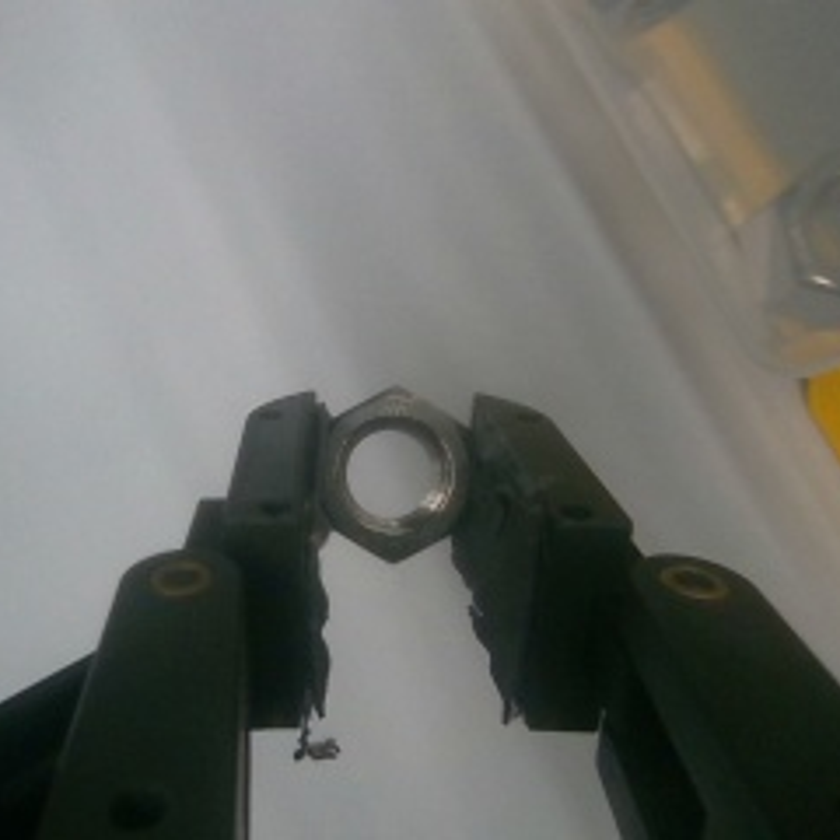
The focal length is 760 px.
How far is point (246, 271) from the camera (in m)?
0.235
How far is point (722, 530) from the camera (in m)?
0.215
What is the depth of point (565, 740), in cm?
20.9
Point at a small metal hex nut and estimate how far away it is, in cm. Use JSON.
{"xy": [393, 537], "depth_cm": 9.2}
